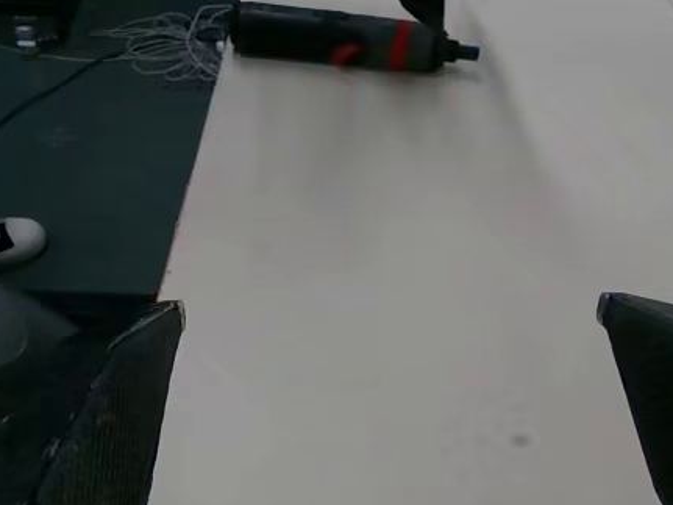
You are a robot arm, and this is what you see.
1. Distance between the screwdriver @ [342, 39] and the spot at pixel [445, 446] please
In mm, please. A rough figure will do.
297
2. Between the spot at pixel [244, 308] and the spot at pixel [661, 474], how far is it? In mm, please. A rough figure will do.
226
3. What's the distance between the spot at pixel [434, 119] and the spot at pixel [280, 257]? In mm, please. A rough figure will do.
160
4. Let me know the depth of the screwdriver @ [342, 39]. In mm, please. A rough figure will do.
434
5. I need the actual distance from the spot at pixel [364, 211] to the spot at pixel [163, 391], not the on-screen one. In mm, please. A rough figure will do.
257
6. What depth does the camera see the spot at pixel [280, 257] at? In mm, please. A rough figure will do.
315
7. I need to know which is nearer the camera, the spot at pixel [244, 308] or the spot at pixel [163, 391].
spot at pixel [163, 391]
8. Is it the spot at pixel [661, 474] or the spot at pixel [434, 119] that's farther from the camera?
spot at pixel [434, 119]
